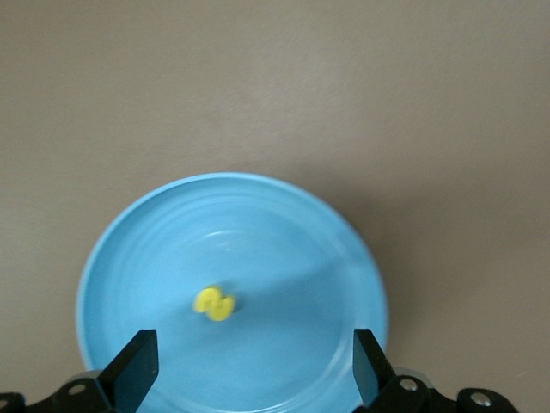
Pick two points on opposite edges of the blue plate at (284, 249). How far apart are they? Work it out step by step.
Physical span ≈ 19.3 cm
Edges: (78, 292), (384, 292)
Span in pixels = 384 - 78 = 306 px
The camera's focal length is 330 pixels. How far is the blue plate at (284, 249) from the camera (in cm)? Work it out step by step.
Depth = focal length × physical span / span in pixels = 330 × 19.3 / 306 = 20.8 cm
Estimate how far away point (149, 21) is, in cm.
21.3
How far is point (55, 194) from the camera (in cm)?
22.9
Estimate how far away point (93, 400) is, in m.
0.097
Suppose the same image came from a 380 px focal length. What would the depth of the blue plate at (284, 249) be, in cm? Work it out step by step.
Depth = focal length × physical span / span in pixels = 380 × 19.3 / 306 = 24.0 cm
